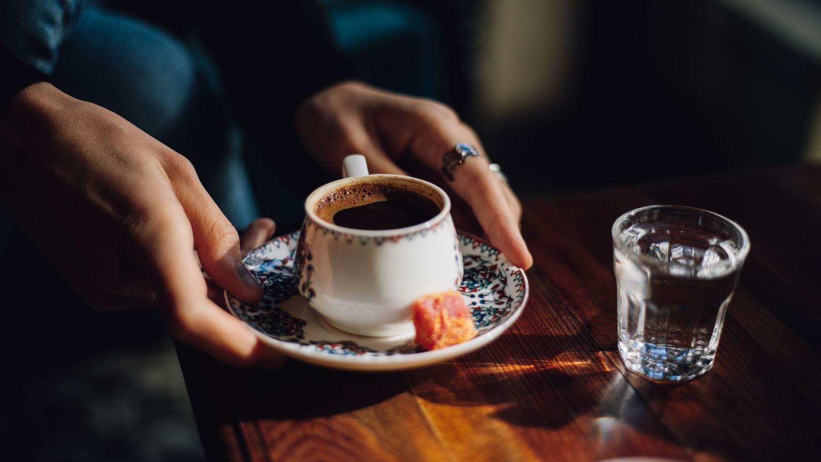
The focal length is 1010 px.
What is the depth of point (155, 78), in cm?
54.7
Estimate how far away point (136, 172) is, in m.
0.40
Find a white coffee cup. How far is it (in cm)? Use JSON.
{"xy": [374, 260], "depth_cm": 38.0}
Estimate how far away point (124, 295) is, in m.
0.42
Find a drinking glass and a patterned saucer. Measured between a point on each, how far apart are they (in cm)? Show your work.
Drinking glass: pixel (674, 288), depth: about 38.5 cm
Patterned saucer: pixel (375, 352), depth: about 38.9 cm
Difference across the image: about 11.7 cm
Depth difference = 38.9 - 38.5 = 0.4 cm
Distance = sqrt(difference across the image^2 + depth difference^2) = sqrt(11.7^2 + 0.4^2) = 11.7 cm
